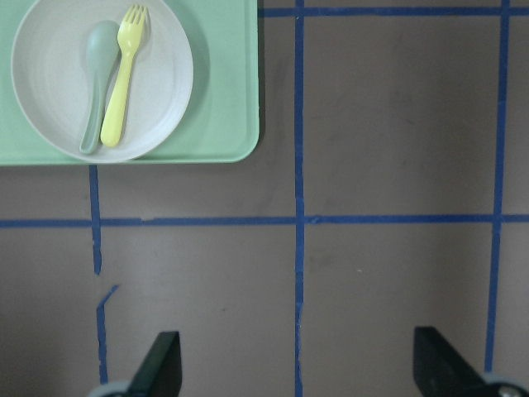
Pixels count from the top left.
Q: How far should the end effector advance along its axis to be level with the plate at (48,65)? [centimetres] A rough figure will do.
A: 30 cm
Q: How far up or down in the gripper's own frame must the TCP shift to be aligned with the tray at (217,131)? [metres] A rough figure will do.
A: up: 0.11 m
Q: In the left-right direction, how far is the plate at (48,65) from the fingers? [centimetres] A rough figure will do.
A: left: 26 cm
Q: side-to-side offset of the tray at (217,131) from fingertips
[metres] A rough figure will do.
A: left: 0.07 m
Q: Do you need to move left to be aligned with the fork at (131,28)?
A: yes
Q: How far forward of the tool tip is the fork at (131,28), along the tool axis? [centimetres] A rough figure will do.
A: 28 cm
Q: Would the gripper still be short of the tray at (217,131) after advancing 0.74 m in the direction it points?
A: no
